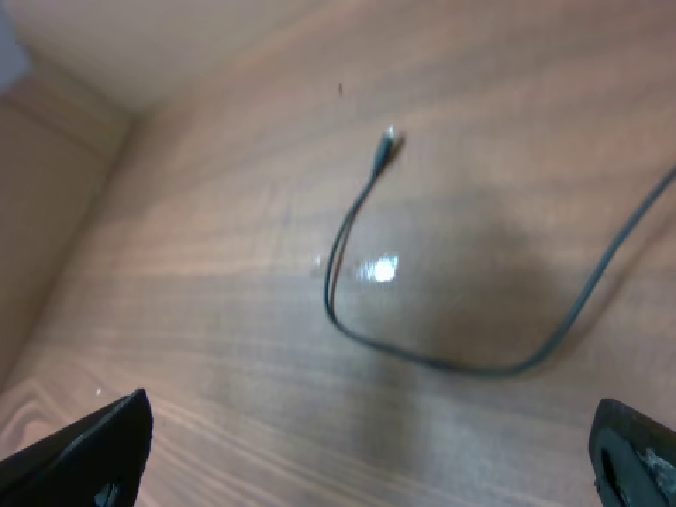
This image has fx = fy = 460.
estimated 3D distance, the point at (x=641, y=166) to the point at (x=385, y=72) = 26.9 cm
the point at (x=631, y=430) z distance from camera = 7.7 cm
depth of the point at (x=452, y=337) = 27.1 cm
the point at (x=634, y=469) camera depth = 7.6 cm
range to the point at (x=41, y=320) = 84.7 cm
